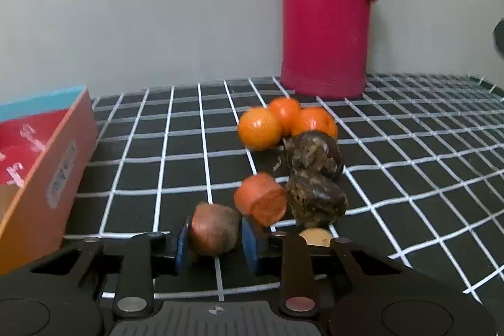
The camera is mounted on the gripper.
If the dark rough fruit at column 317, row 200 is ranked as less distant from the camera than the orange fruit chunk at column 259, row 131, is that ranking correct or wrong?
correct
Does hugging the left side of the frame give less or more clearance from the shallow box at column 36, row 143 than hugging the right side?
less
